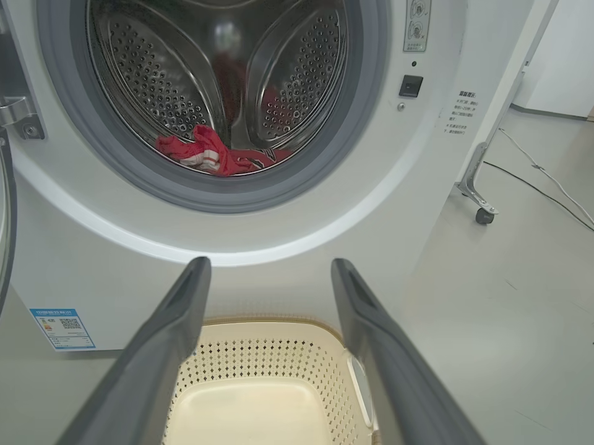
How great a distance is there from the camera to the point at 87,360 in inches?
18.91

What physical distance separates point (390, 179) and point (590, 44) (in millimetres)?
3364

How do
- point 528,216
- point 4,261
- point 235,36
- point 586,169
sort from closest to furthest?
point 4,261
point 235,36
point 528,216
point 586,169

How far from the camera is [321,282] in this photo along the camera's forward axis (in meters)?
0.459

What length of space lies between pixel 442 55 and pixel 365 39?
83 mm

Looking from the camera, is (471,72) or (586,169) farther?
(586,169)

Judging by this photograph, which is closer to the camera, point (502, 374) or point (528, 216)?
point (502, 374)

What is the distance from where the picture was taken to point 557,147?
6.670 feet

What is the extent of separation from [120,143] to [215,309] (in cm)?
26.7

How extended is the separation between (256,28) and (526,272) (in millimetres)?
946

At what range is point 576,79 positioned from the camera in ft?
8.653

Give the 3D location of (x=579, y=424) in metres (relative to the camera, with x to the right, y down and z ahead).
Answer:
(0.506, 0.360, 0.521)

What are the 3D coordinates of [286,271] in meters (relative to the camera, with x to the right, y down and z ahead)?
(-0.015, 0.072, 0.433)

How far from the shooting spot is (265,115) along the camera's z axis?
64.6 centimetres

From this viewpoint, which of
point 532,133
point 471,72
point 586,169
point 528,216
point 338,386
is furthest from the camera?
point 532,133

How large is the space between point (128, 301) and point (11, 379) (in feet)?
0.867

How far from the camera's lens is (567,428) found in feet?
1.679

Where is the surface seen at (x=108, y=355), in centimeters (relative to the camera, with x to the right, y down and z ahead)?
(-33.3, 23.6, 49.5)

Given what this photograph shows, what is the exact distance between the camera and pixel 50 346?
0.488m

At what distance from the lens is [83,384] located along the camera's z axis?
44.7 cm

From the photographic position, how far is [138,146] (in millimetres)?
346

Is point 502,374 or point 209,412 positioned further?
point 502,374

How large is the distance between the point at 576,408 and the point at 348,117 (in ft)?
2.246
